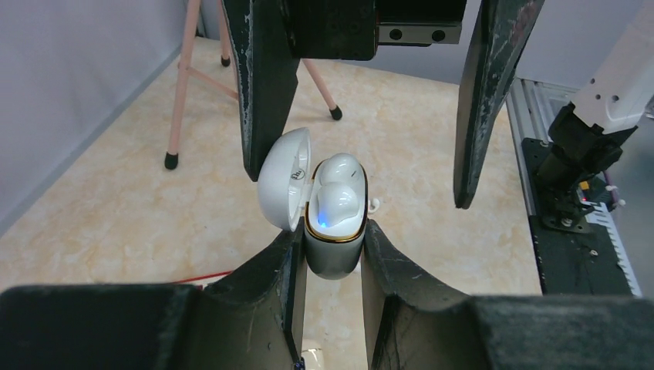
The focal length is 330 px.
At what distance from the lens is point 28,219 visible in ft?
1.466

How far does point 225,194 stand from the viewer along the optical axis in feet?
1.631

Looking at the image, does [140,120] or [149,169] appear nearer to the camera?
[149,169]

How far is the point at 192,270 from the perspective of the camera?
0.419 m

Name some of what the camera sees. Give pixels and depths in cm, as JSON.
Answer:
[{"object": "white charging case", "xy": [335, 240], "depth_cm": 11.2}]

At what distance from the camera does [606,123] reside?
41.0cm

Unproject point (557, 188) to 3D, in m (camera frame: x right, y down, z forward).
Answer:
(0.356, 0.005, 0.523)

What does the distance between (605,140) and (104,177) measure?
707mm

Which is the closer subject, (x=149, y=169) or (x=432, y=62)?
(x=149, y=169)

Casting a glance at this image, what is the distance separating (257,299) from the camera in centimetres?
6.7

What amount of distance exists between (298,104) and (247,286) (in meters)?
0.594

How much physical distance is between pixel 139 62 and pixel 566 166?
78.5cm

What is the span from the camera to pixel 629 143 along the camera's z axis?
0.636 metres

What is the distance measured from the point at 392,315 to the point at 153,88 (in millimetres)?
715

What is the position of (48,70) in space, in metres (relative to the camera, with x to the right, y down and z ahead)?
(-0.422, -0.170, 0.489)

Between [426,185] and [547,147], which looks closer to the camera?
[426,185]

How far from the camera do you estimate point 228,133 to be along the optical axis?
22.74 inches

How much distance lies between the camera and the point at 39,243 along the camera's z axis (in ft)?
1.397
